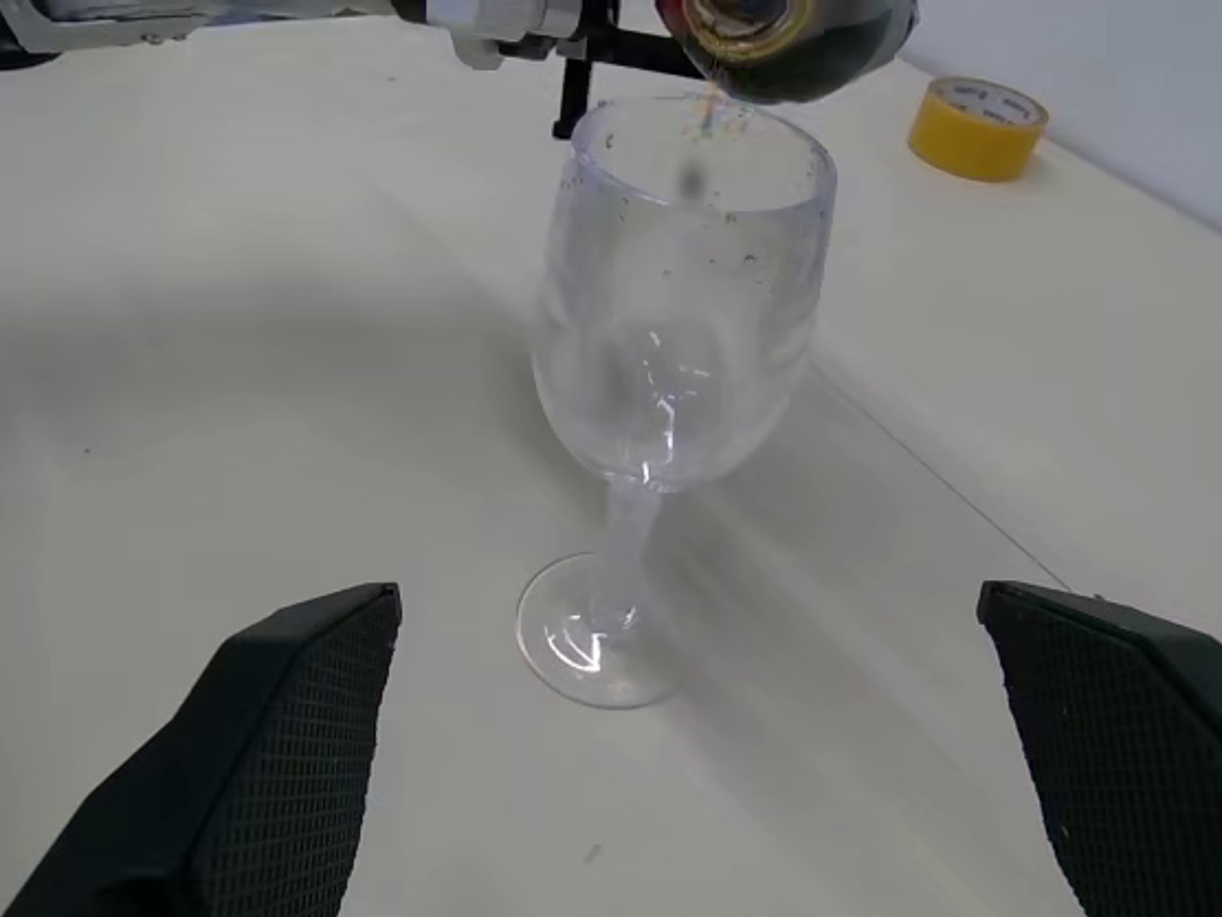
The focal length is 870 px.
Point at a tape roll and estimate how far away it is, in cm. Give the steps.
Location: (976, 130)
Endpoints: (922, 108), (1031, 150)
Size in the image = √((1031 - 922)² + (150 - 108)²) = 117 px
Physical size ≈ 8.5 cm
Depth = focal length × physical size / size in the image = 870 × 8.5 / 117 = 63.2 cm
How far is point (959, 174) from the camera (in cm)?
63.7
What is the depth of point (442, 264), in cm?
47.0
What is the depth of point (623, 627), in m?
0.32
